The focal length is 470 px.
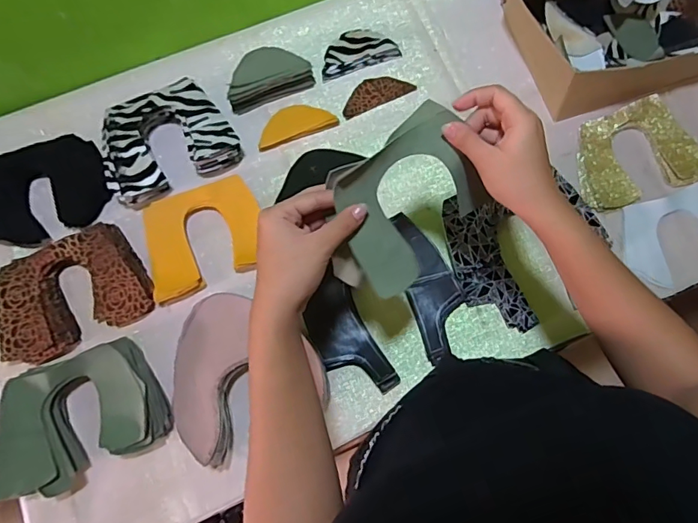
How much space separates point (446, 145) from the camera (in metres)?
0.395

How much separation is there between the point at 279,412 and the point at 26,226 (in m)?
0.513

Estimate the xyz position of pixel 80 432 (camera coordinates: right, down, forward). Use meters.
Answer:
(-0.306, 0.199, 0.617)

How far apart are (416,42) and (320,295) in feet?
1.344

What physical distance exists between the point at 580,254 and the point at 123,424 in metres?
0.523

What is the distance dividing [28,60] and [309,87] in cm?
34.8

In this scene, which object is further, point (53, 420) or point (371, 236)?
point (53, 420)

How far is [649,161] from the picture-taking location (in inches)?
23.10

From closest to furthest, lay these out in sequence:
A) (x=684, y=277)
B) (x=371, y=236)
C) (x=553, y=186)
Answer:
1. (x=553, y=186)
2. (x=371, y=236)
3. (x=684, y=277)

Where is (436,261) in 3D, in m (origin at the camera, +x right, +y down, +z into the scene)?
(0.111, -0.001, 0.574)

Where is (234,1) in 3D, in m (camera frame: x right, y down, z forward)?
(-0.148, -0.353, 0.665)

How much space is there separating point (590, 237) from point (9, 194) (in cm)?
72.2

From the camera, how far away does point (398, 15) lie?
703mm

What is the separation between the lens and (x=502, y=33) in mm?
666

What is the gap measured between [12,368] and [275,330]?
46.4cm

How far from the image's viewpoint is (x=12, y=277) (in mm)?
648

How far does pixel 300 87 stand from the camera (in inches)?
27.05

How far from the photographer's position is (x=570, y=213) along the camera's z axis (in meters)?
0.361

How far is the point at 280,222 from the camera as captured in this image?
38.4 centimetres

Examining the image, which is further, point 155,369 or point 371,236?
point 155,369

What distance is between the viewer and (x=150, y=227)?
659mm

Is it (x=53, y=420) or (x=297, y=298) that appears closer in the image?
(x=297, y=298)

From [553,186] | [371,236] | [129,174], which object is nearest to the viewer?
[553,186]
